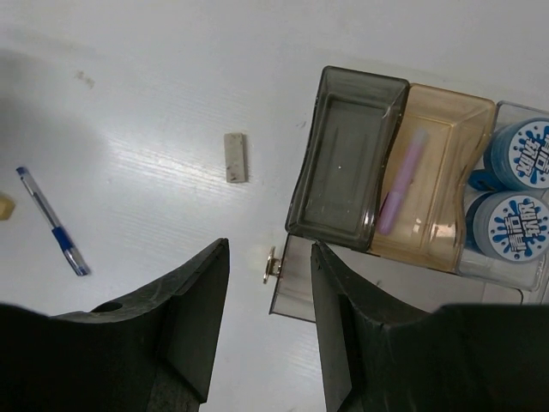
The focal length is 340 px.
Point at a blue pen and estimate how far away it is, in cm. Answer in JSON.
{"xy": [73, 257], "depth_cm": 38.9}
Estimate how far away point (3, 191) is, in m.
0.40
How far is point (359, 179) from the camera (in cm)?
37.2
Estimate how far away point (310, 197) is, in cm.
37.6
